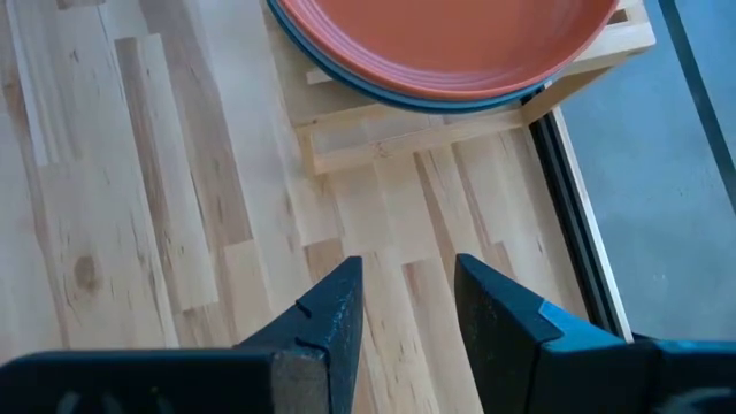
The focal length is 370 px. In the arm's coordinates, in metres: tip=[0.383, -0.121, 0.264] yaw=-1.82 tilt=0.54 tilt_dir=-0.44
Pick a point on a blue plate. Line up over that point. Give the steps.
Blue plate: at (380, 98)
Where the gripper would land: (355, 272)
Gap right in the picture ≈ -0.001 m
Gap up in the picture ≈ 0.085 m
Picture right, in the arm's axes = (cos(yaw), sin(yaw)) = (cos(-1.82), sin(-1.82)) = (-0.247, -0.969)
Picture up, in the arm's axes = (-sin(yaw), cos(yaw)) = (0.969, -0.247)
Move = gap right · picture right + gap up · picture up = -0.001 · (-0.247, -0.969) + 0.085 · (0.969, -0.247) = (0.083, -0.020) m
Target = tip + move = (0.383, -0.121) + (0.083, -0.020) = (0.466, -0.141) m
Distance to move = √(0.083² + (-0.020)²) = 0.085 m
Lined up before moving (within 0.02 m)? 0.085 ≥ 0.02, so no
